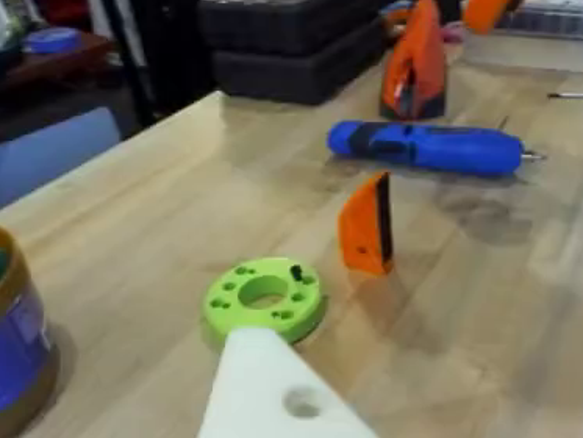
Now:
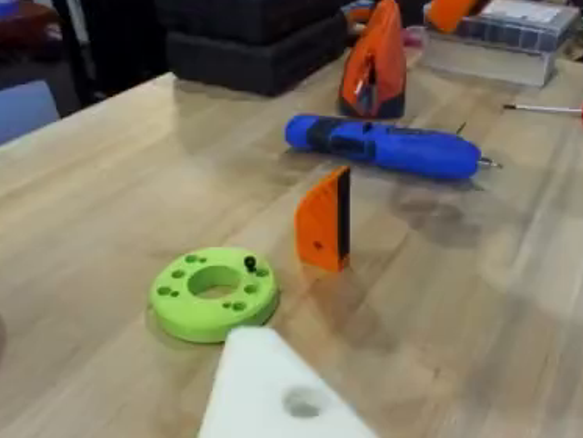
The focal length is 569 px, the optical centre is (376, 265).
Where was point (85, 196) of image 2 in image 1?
[142, 216]
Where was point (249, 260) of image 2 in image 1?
[295, 269]
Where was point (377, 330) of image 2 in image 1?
[423, 332]
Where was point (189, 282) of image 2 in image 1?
[240, 293]
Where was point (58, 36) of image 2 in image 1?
[118, 63]
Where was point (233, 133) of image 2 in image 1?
[278, 145]
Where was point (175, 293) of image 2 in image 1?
[227, 304]
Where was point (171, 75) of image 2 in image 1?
[219, 93]
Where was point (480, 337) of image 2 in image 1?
[527, 334]
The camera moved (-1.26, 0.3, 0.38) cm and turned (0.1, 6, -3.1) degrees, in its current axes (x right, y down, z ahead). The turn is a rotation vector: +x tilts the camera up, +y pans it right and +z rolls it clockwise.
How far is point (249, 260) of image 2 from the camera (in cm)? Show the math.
Match in image 1: (295, 269)
Lens distortion: small
With the camera's turn undone = (295, 269) rotated by (-0.1, -6, 3.1) degrees = (233, 264)
Parallax in x = 233 − 249 = -16 px
Pixels from centre = 233 − 376 = -143 px
Depth = (focal length × move right − pixels from centre × move ahead) / parallax = (569 × (-1.26) − (-143) × 0.38) / (-16) = (-716.94 − (-54.34)) / (-16) = -662.6 / (-16) = 41.4 cm
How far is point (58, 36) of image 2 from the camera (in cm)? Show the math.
Match in image 1: (118, 63)
Lens distortion: small
With the camera's turn undone = (118, 63) rotated by (-0.1, -6, 3.1) degrees = (55, 37)
Parallax in x = 55 − 58 = -3 px, too small to triangulate
Estimated depth ≈ 232.6 cm
